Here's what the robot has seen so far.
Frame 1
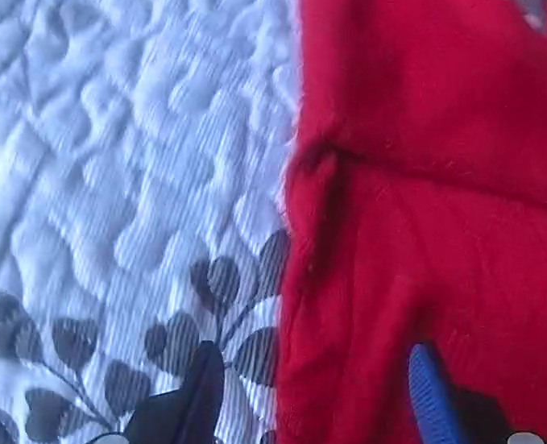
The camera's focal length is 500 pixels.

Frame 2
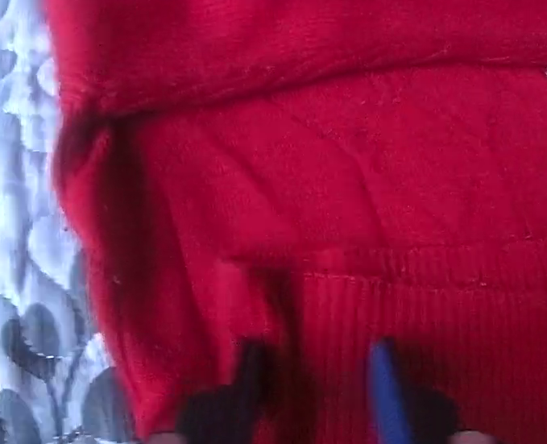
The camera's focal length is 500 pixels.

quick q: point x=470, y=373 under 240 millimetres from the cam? Yes
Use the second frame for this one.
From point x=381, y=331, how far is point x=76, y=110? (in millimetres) 108
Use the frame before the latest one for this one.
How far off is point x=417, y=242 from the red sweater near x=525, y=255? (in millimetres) 60
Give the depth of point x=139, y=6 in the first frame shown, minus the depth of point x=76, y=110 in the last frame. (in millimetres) 65
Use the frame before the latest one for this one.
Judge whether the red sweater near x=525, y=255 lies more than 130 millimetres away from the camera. Yes
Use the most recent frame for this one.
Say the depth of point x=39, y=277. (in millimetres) 135
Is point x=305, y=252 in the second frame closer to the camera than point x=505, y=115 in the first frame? Yes
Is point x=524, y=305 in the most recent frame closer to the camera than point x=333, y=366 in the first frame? Yes
